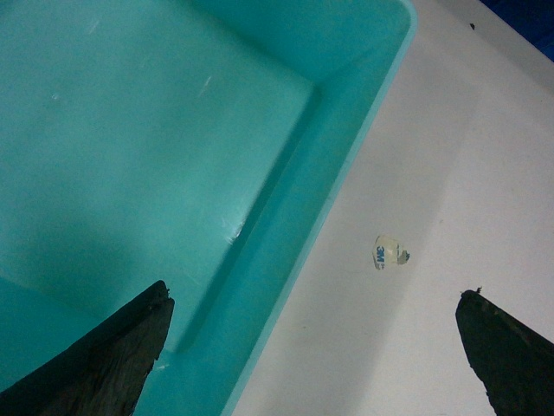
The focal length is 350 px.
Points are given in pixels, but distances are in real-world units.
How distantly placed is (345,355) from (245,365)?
0.434ft

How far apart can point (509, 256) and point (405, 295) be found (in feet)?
0.383

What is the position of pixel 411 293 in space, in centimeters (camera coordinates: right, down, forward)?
(10.2, 6.1, 27.6)

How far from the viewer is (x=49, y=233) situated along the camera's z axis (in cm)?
20.8

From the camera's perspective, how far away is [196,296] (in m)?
0.230

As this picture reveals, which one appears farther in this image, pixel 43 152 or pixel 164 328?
pixel 43 152

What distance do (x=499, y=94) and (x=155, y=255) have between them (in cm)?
33.9

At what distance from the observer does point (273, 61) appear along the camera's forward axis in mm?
262

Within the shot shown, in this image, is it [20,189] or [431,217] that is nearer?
[20,189]

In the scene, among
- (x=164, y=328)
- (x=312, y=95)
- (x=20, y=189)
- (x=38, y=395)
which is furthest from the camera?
(x=312, y=95)

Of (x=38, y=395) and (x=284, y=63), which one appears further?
(x=284, y=63)

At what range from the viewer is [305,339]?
0.807ft

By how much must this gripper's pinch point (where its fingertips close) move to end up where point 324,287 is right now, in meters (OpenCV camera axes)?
(0.020, 0.029, 0.153)

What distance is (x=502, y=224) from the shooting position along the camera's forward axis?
0.313 metres

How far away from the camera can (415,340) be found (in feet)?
0.894

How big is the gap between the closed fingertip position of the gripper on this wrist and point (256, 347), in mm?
58

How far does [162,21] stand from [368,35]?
0.471 feet

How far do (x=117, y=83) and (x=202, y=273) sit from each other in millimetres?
139

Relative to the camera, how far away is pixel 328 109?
242 millimetres

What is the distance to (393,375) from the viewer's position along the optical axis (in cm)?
26.4

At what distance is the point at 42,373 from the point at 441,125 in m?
0.323

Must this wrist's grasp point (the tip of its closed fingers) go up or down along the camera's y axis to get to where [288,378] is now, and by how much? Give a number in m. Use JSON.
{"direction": "down", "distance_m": 0.089}

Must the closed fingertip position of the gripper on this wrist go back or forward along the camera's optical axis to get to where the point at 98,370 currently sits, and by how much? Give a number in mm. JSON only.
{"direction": "back", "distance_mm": 32}

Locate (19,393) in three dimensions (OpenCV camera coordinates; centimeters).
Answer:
(-4.6, 3.1, 6.0)

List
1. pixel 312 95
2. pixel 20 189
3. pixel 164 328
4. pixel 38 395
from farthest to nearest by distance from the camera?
pixel 312 95 → pixel 20 189 → pixel 164 328 → pixel 38 395

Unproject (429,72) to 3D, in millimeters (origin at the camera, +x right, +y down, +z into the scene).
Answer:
(130, -130, 309)

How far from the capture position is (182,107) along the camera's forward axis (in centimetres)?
24.0
